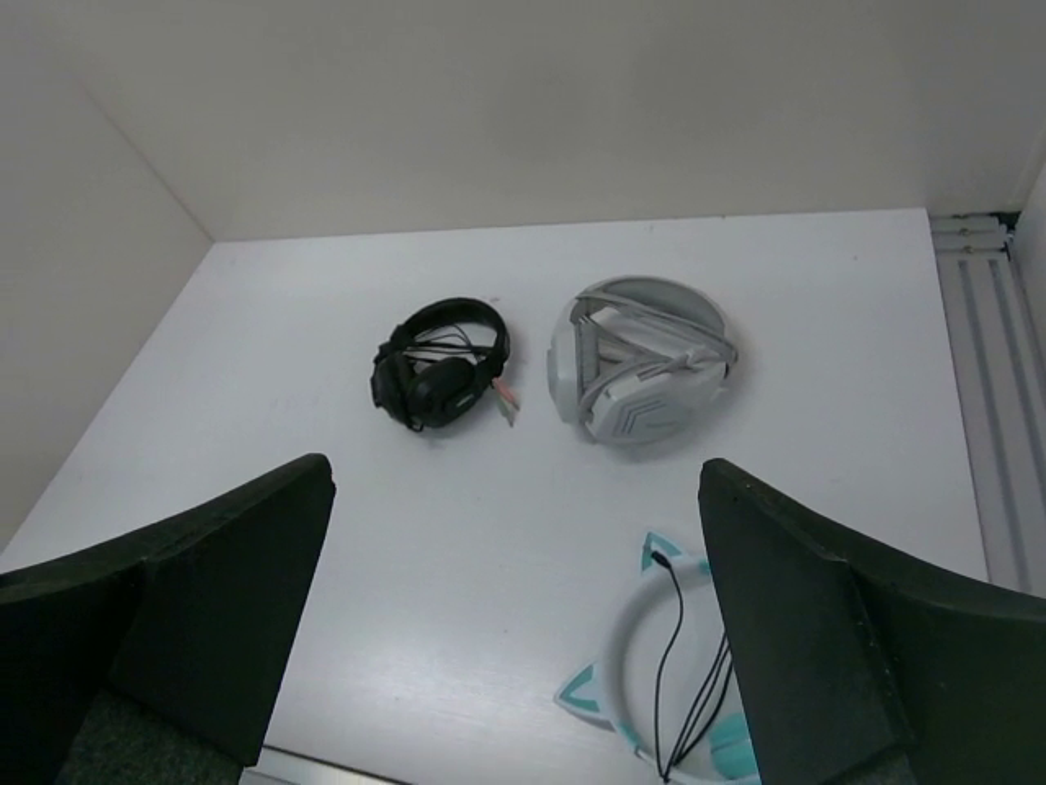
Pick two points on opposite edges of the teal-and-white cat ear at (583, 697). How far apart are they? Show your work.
Actual span ~ 3.6 cm
Edge pixels: (557, 704), (599, 694)
Span in pixels = sqrt((599 - 557)**2 + (704 - 694)**2) = 43 px
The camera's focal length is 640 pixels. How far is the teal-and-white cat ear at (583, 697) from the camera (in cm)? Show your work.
Distance = focal length * actual span / span in pixels = 640 * 3.6 / 43 = 53.6 cm
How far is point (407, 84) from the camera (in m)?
0.77
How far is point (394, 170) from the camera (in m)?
0.89
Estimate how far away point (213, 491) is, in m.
0.78
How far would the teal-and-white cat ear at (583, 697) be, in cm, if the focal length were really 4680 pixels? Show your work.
Distance = focal length * actual span / span in pixels = 4680 * 3.6 / 43 = 391.8 cm
